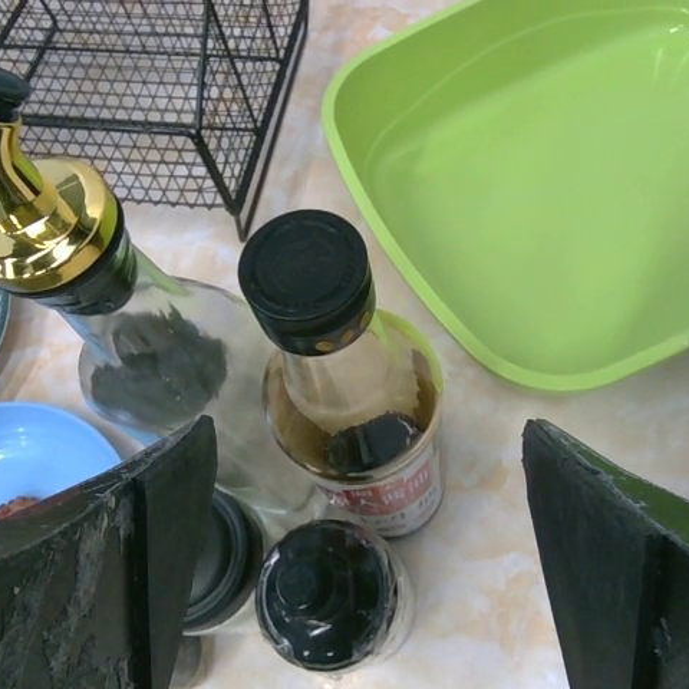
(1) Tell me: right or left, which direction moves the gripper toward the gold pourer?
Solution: left
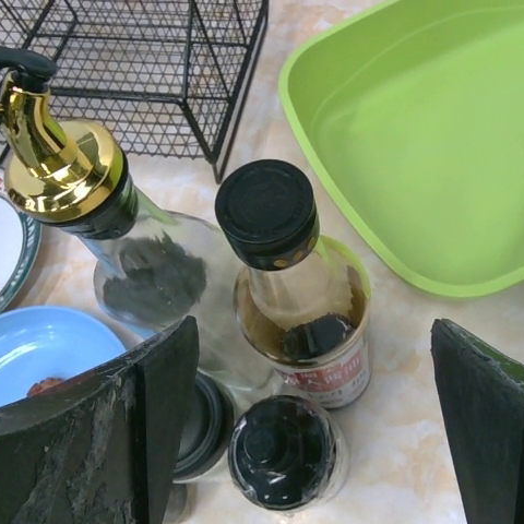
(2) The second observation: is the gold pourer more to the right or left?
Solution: left
